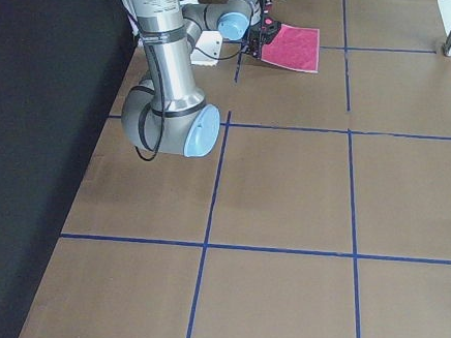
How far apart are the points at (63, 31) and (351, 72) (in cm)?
94.1
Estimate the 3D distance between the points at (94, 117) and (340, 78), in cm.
89.8
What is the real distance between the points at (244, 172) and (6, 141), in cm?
60.8
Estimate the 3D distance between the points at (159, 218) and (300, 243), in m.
0.396
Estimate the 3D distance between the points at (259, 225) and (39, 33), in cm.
77.8
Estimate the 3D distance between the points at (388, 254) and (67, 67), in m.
1.081
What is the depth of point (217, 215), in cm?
106.9
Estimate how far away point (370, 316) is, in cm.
91.9
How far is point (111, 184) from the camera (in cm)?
112.3
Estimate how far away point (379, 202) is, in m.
1.093
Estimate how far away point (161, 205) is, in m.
1.087
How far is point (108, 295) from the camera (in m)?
0.949
